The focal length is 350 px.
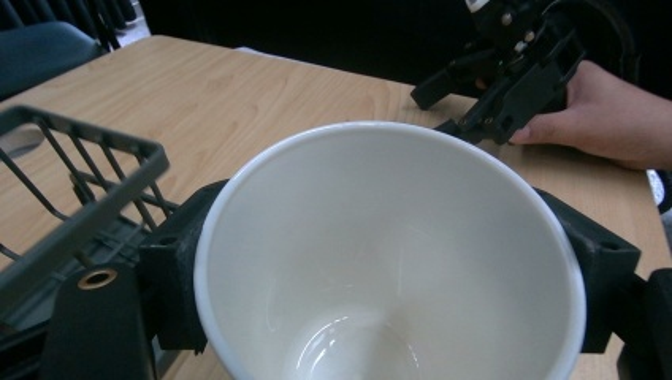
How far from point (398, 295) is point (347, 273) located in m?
0.020

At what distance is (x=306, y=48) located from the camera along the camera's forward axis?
1.228 metres

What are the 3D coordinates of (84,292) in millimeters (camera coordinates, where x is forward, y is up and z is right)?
(61, -18, -45)

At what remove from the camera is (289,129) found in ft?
1.071

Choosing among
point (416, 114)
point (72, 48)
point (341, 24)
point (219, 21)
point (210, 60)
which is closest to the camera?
point (416, 114)

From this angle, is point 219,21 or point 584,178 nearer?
point 584,178

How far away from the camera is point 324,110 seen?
35.0cm

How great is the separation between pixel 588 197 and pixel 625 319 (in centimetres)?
23.6

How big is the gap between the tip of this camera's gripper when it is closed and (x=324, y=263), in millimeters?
22

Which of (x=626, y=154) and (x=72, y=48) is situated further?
(x=72, y=48)

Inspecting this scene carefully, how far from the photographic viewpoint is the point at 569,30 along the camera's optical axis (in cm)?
22.8

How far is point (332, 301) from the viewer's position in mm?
130

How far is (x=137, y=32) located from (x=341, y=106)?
84.77 inches

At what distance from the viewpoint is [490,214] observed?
0.285ft

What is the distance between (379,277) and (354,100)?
27.0cm

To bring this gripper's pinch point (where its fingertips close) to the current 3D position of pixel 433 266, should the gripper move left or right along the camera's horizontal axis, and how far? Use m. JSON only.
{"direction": "right", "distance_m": 0.021}

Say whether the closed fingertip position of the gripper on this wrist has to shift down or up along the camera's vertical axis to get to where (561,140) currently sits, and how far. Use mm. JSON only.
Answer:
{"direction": "up", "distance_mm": 46}

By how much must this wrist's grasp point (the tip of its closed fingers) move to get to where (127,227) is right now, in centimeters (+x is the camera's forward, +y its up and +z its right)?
(8.4, -1.4, -13.0)

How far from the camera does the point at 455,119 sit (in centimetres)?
33.7

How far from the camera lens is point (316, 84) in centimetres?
38.6

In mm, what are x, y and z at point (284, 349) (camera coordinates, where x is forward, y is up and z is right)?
(108, -50, -16)

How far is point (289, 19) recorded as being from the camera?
1187 millimetres

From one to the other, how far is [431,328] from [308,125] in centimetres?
25.0

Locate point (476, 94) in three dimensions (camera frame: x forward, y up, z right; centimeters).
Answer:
(33.4, 9.4, 13.7)

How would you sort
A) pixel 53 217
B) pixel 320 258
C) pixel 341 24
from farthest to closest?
pixel 341 24
pixel 53 217
pixel 320 258
